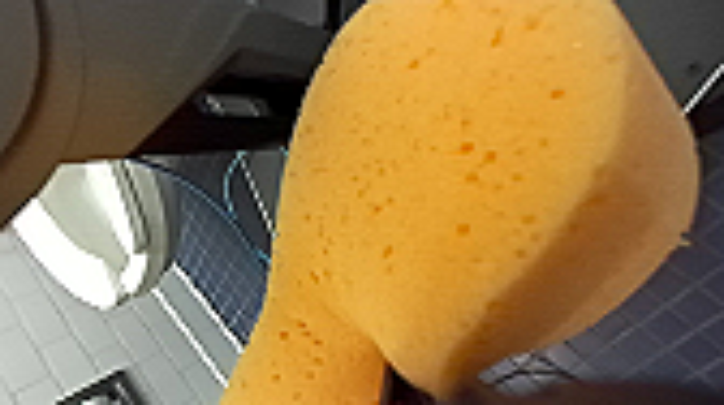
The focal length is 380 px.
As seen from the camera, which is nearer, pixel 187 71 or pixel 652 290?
pixel 187 71

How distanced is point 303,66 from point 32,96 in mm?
164

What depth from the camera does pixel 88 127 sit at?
0.128 metres

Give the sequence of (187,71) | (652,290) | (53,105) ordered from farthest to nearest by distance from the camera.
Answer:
(652,290) > (187,71) > (53,105)

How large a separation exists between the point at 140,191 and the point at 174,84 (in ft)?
1.728

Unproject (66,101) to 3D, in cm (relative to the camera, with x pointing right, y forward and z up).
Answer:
(-7.8, 10.2, 2.9)

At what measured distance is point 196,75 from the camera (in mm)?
161

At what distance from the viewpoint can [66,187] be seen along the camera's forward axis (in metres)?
0.762

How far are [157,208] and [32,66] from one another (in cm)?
57.5

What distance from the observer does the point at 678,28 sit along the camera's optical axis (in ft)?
1.030

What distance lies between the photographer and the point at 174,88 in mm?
153

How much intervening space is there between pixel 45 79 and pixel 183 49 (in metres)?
0.063

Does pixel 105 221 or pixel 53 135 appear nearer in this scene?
pixel 53 135

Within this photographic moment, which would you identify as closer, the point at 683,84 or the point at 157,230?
the point at 683,84

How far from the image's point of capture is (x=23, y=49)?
0.288 feet

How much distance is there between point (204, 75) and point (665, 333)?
73.4 centimetres

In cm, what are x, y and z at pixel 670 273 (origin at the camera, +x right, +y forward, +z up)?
(47.1, 55.2, -10.0)

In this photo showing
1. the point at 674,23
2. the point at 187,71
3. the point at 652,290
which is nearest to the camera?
the point at 187,71

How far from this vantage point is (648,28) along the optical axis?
324mm

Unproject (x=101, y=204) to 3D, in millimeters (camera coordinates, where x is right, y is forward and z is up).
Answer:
(-521, 779, 3)

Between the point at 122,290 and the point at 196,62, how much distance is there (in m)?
0.656

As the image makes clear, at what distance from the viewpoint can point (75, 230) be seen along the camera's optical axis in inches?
29.19

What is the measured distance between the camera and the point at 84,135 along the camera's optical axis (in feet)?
0.422
